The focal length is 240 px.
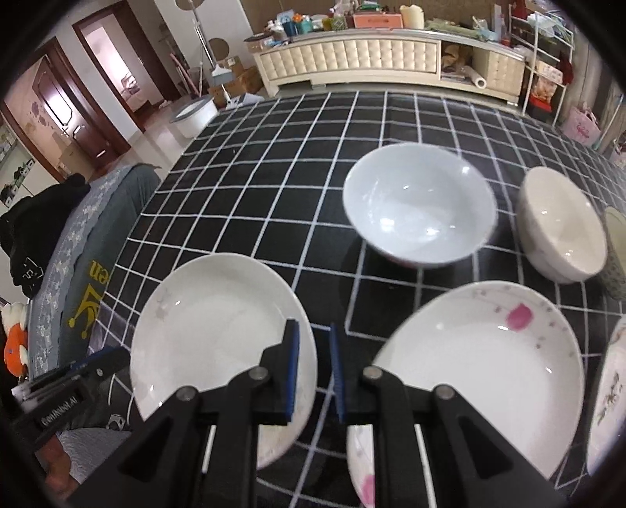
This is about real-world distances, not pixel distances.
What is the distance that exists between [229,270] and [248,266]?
1.7 centimetres

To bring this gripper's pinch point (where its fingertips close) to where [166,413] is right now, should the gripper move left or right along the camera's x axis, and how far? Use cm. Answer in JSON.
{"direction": "left", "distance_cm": 4.5}

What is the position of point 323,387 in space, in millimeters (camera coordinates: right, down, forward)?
(7, 89, 159)

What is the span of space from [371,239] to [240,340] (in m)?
0.116

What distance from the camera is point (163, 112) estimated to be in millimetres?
2175

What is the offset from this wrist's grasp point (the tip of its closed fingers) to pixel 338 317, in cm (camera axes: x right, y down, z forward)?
(1.8, 0.4, 5.1)

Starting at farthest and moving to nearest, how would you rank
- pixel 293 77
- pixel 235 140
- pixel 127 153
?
pixel 127 153, pixel 293 77, pixel 235 140

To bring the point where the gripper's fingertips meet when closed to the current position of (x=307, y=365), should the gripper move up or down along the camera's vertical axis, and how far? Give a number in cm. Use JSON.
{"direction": "down", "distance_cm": 2.4}

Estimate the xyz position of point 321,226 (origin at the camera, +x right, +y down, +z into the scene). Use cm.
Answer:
(0.7, -3.7, 22.3)

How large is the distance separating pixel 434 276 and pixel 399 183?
0.273 feet

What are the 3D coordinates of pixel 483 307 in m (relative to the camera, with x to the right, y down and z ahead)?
(0.119, 0.029, 0.135)

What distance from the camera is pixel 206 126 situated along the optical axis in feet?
1.338

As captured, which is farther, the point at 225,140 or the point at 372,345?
the point at 225,140

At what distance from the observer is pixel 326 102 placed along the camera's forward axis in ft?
1.116

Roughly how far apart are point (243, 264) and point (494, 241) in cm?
22.1

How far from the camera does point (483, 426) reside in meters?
0.044

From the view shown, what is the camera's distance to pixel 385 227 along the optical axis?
18.4 centimetres

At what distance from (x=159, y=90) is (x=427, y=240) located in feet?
12.646

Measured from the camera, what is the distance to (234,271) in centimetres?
17.5

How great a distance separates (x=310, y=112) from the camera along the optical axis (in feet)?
1.087

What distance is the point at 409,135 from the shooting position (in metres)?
0.259

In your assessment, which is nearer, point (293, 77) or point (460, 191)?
point (460, 191)

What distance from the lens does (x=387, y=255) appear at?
0.141m

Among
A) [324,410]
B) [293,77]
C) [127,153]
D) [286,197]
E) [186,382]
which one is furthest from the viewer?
[127,153]

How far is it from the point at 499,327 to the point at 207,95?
1.844m

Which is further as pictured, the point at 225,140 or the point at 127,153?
the point at 127,153

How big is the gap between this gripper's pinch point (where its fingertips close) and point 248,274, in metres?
0.073
